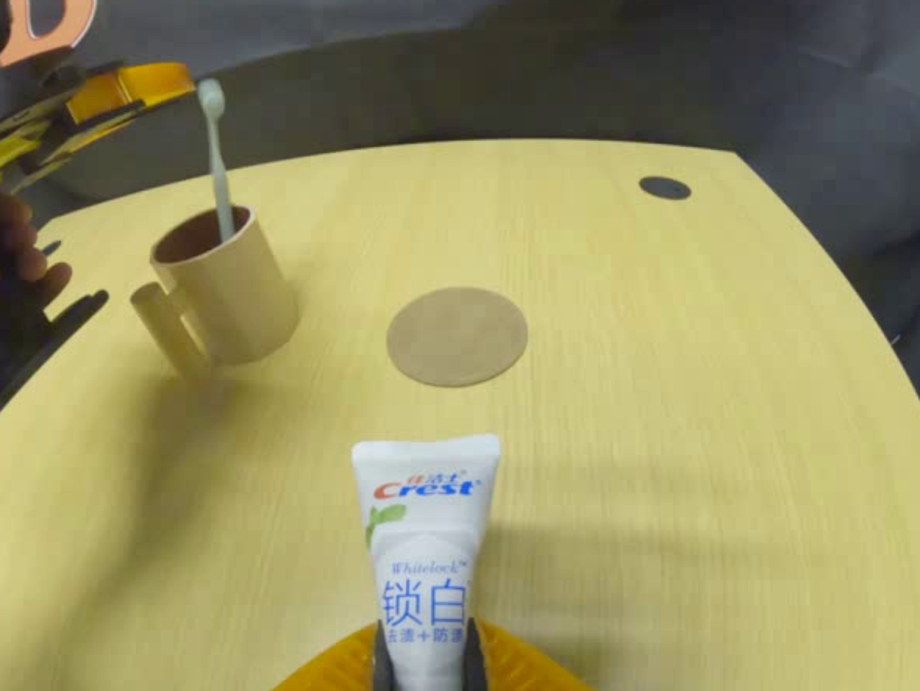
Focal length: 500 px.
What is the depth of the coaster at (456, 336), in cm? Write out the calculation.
True span ≈ 9.9 cm
Edge pixels: (386, 336), (528, 336)
Span in pixels = 528 − 386 = 142 px
Depth = focal length × true span / span in pixels = 500 × 9.9 / 142 = 34.9 cm
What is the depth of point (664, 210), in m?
0.43
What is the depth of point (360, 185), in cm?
51.2
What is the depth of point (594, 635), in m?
0.21
